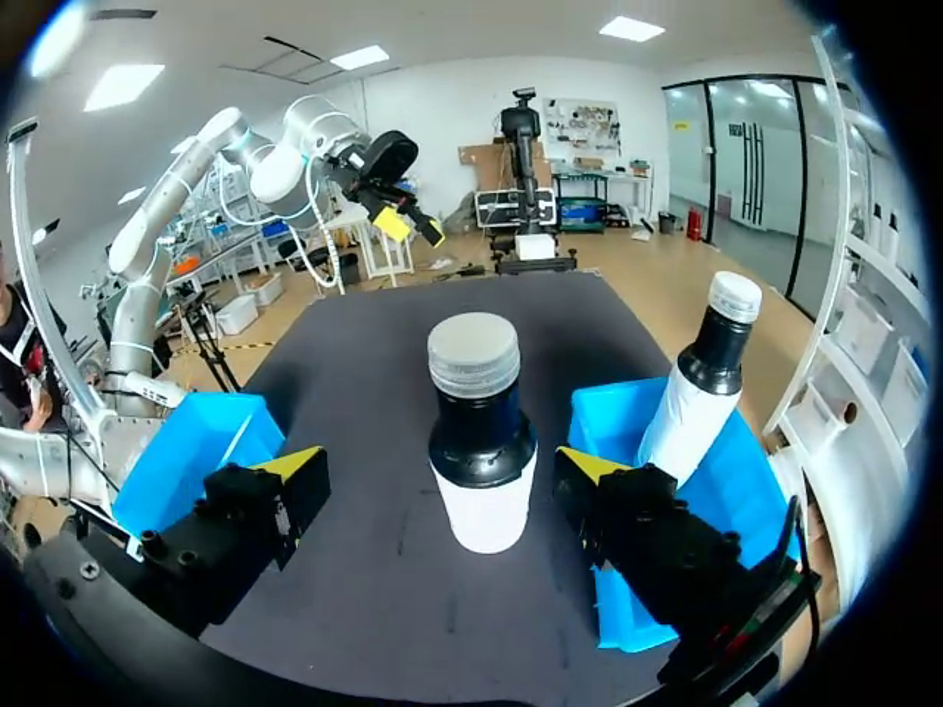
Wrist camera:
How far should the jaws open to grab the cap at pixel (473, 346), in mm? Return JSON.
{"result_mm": 38}

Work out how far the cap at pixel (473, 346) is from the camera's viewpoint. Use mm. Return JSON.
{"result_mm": 129}

